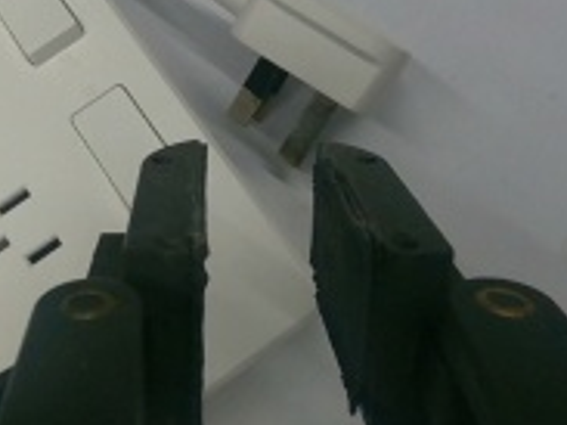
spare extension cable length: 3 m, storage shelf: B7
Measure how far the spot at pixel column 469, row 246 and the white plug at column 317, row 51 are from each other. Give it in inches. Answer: 2.4
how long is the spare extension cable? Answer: 3 m
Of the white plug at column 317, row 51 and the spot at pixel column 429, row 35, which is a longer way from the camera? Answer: spot at pixel column 429, row 35
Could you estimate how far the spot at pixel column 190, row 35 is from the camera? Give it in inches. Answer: 6.7
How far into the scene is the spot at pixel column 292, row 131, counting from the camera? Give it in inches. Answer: 6.2
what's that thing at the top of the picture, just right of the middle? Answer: It's a white electrical plug.
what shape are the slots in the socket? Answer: The slots are small narrow rectangles.
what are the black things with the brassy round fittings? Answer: They're the gripper's own jaws.
